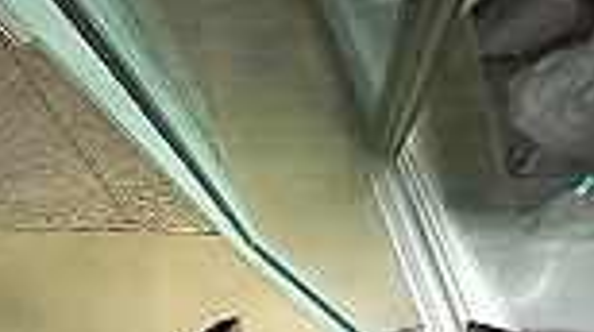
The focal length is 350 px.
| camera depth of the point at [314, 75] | 145.0cm. |
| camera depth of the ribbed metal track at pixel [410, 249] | 111.5cm. |
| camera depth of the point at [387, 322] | 104.1cm. |
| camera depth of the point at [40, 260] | 124.4cm. |
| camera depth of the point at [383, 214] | 120.0cm. |
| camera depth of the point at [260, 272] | 116.1cm. |
